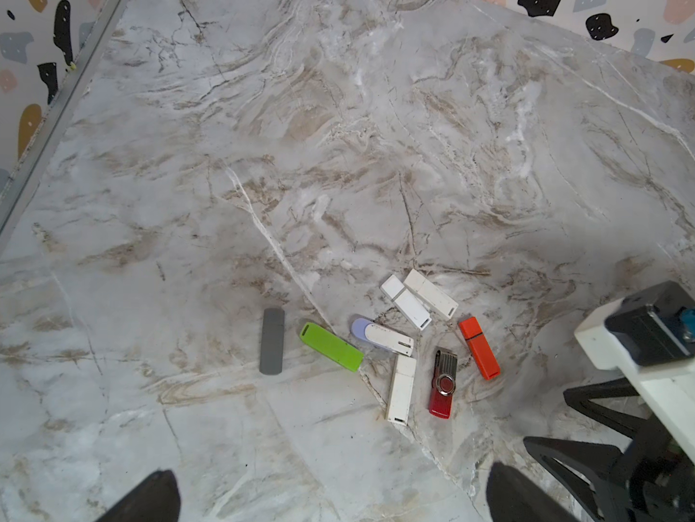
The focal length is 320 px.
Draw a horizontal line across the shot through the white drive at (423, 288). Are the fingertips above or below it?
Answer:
Below
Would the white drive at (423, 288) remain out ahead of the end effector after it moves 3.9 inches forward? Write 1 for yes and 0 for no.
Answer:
1
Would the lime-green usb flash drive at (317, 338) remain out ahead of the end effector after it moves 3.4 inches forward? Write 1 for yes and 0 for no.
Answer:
1
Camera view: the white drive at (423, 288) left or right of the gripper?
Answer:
Right
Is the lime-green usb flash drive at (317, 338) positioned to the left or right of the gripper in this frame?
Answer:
Left
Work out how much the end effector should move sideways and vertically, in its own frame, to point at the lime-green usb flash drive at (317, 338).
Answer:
Left: 0.5 inches, down: 2.6 inches
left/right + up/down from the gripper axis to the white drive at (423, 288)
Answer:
Right: 3.4 inches, down: 1.7 inches
